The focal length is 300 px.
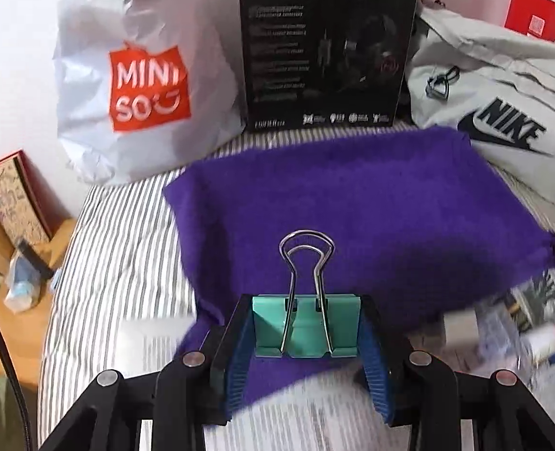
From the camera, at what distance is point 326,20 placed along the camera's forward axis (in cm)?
27.6

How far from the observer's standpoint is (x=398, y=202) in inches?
11.49

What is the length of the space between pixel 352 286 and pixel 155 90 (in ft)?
0.83

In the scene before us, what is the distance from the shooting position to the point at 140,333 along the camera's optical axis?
21.7 centimetres

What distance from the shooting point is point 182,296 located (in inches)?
9.62

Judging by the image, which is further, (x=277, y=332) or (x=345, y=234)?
(x=345, y=234)

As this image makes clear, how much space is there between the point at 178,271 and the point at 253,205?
0.10 metres

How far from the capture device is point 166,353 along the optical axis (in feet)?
0.68

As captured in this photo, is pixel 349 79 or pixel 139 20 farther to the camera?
pixel 349 79

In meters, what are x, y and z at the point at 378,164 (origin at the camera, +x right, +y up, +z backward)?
(0.118, 0.072, -0.327)

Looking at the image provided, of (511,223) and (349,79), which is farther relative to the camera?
(349,79)

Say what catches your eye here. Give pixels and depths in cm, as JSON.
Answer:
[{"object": "small green binder clip", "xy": [306, 329], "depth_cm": 10.7}, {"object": "grey Nike bag", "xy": [518, 110], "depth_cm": 26.1}, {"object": "white shopping bag", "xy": [142, 52], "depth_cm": 21.3}, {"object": "black box", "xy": [325, 42], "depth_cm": 29.9}, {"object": "purple towel", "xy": [359, 206], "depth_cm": 29.1}]

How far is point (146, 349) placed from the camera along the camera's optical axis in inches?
8.19

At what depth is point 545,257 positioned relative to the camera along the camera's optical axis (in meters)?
0.20

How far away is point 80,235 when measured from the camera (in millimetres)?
296

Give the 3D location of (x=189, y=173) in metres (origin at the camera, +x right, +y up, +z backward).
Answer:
(-0.091, 0.053, -0.290)

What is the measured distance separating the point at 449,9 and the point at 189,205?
47.9 cm

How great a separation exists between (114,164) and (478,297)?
1.323 ft
